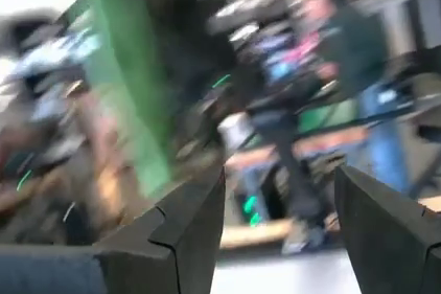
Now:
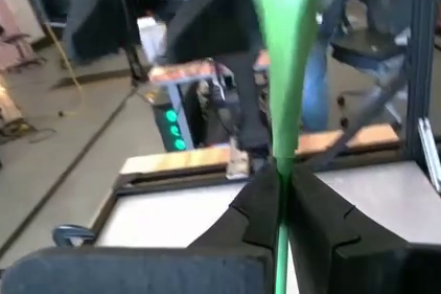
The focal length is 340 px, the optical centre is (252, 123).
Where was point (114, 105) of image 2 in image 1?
hidden
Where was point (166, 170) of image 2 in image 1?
[230, 244]
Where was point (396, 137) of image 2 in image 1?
out of view
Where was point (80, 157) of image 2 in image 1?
hidden
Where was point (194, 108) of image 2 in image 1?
[272, 192]
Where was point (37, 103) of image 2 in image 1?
[137, 198]
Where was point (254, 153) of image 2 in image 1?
[311, 223]
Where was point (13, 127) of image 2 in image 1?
[116, 221]
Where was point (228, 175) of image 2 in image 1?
[286, 247]
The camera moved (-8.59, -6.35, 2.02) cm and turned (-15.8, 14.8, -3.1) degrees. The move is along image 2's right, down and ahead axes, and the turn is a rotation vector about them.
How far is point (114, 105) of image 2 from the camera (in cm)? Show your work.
In image 1: hidden, so can't triangulate
Depth by eye ≈ 379.0 cm
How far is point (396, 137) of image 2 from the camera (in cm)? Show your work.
In image 1: out of view, so can't triangulate
Depth by eye ≈ 85.3 cm
